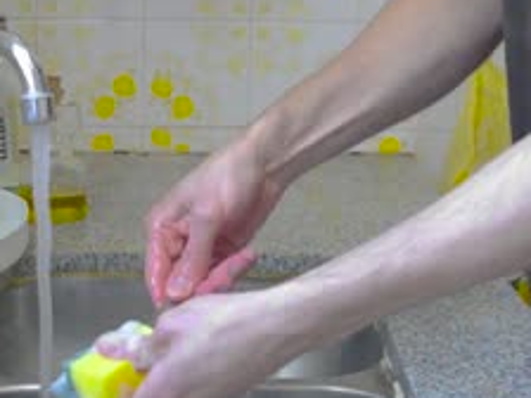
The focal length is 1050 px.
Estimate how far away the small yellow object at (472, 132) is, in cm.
156.8
